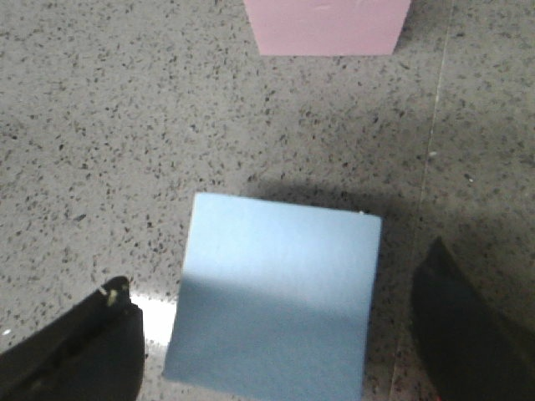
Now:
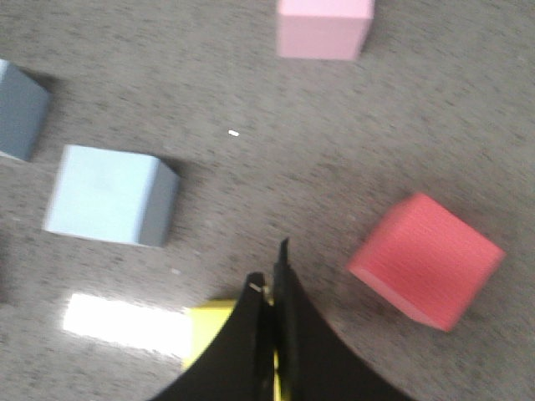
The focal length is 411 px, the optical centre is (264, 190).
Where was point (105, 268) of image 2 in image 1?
out of view
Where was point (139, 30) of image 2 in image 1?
[57, 19]
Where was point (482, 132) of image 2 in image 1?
out of view
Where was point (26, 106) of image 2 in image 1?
out of view
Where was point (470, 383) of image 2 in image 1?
out of view
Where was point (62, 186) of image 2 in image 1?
out of view
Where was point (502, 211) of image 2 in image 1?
out of view
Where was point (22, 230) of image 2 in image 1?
out of view
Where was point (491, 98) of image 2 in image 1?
out of view
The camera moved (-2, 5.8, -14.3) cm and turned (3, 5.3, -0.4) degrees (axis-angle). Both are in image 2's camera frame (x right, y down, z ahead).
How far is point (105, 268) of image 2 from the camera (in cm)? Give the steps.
Match in image 1: out of view, so can't triangulate
Estimated depth ≈ 31.4 cm
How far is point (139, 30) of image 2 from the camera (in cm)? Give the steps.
Match in image 1: (57, 19)
Lens distortion: small
Without the rotation = (57, 19) rotated by (-3, -5.3, 0.4) degrees = (13, 34)
Disparity in x = 13 - 139 = -126 px
Pixels from centre = 13 - 264 = -251 px
Depth = (focal length * move right - pixels from centre * move ahead) / disparity = (411 * (-2) - (-251) * (-14.3)) / (-126) = (-822 - 3589.3) / (-126) = -4411.3 / (-126) = 35.0 cm
